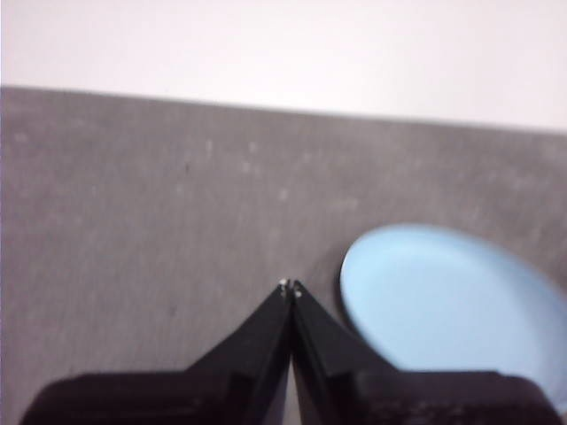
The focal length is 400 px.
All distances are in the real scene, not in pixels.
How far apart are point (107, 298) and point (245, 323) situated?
247mm

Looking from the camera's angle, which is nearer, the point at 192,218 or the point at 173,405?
the point at 173,405

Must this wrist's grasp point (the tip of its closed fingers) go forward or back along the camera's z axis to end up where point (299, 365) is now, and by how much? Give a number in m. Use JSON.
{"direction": "back", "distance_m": 0.027}

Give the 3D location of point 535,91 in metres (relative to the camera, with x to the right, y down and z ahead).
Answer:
(0.519, -0.258, 0.856)

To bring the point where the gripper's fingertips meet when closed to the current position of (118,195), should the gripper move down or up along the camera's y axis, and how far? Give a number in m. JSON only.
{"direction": "up", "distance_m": 0.046}

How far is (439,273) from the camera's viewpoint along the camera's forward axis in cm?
38.7

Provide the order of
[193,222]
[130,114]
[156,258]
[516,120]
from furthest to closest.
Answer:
[516,120] > [130,114] > [193,222] > [156,258]

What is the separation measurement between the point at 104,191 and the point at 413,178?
16.15 inches

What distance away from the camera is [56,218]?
384 millimetres

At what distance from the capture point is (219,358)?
84 mm

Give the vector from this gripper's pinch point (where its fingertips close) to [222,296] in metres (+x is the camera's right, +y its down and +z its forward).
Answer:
(-0.055, 0.041, 0.195)

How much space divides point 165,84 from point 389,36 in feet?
1.37

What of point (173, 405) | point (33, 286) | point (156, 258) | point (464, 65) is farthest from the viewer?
point (464, 65)

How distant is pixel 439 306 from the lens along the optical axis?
34.7 centimetres

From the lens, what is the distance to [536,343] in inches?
12.86

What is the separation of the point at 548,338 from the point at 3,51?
837 millimetres

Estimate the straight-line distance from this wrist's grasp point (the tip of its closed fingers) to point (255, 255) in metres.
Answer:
0.25

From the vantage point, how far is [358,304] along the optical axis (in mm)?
332

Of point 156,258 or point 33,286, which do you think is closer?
point 33,286

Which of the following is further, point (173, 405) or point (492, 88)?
point (492, 88)

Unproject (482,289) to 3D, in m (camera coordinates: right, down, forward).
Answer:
(0.178, 0.071, 0.375)

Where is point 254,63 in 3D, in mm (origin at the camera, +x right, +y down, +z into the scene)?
(-65, -272, 731)

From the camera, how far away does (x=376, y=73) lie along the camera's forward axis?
30.64 inches

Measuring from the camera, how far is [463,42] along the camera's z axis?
2.537 feet

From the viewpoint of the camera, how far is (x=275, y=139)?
643 mm

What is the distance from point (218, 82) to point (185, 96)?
6.6 centimetres

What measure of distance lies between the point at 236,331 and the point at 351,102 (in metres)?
0.76
